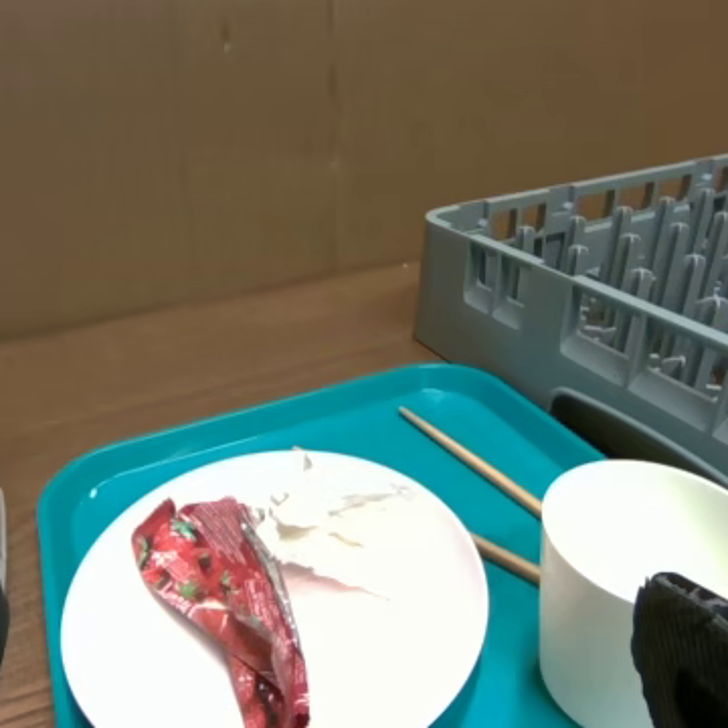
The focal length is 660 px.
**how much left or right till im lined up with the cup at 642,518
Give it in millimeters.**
right by 128 mm

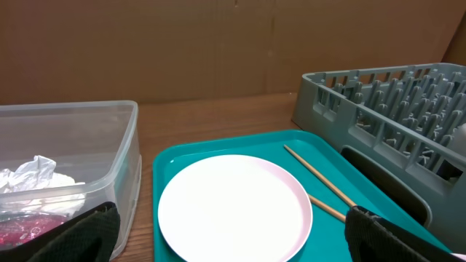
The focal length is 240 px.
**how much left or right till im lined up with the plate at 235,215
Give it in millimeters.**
right by 3 mm

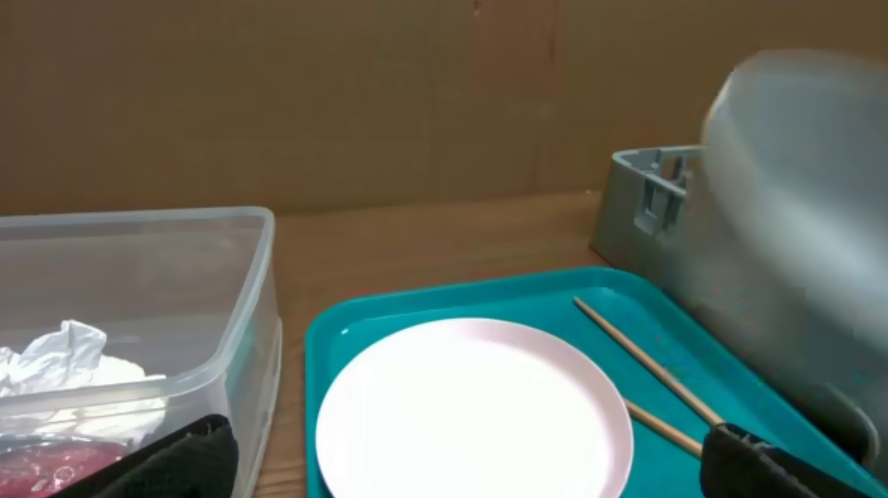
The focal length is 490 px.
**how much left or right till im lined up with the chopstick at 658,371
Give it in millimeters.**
right by 137 mm

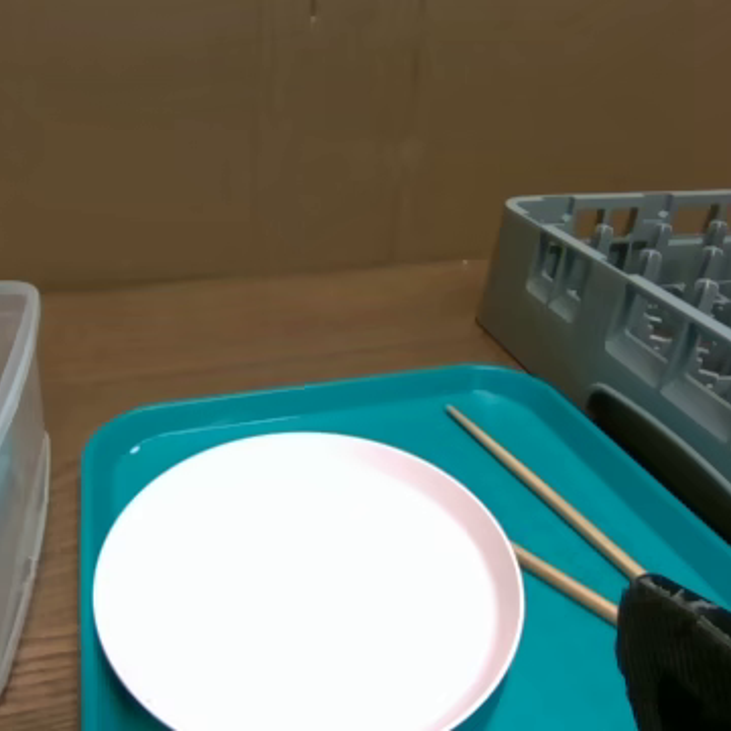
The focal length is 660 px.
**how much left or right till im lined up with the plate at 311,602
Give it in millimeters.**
right by 3 mm

